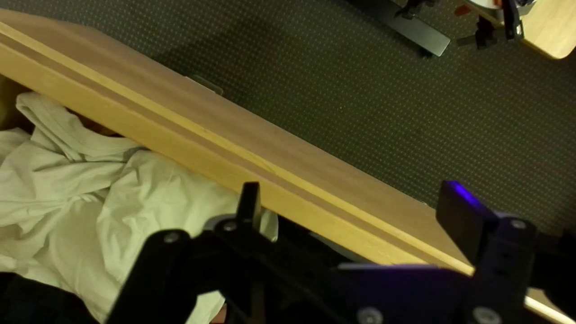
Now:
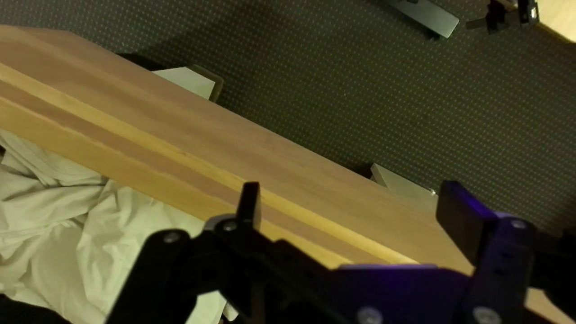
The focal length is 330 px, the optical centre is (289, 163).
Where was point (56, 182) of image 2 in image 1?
[82, 157]
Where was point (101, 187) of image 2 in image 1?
[123, 164]
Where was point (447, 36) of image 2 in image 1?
[439, 54]
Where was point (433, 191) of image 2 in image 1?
[426, 204]
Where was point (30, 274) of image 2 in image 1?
[47, 248]
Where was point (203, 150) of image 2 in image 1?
[221, 129]
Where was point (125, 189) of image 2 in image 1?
[146, 166]
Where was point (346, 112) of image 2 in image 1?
[341, 125]
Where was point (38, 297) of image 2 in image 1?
[51, 274]
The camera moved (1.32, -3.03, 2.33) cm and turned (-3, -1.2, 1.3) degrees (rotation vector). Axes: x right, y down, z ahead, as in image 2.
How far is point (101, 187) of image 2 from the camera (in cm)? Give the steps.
Match in image 1: (123, 164)
Lens distortion: small
Corrected for the turn = (123, 164) rotated by (3, 1.2, -1.3) degrees = (131, 150)
Disparity in y = 150 − 187 = -37 px
Pixels from centre = 150 − 163 = -13 px
Depth = (focal length × move down − pixels from centre × move ahead) / disparity = (330 × (-3.03) − (-13) × 2.33) / (-37) = (-999.9 − (-30.29)) / (-37) = -969.61 / (-37) = 26.2 cm
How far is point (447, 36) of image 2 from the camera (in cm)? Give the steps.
Match in image 1: (439, 54)
Lens distortion: small
Corrected for the turn = (439, 54) rotated by (3, 1.2, -1.3) degrees = (448, 30)
Disparity in y = 30 − 36 = -6 px, too small to triangulate
Estimated depth ≈ 125.1 cm
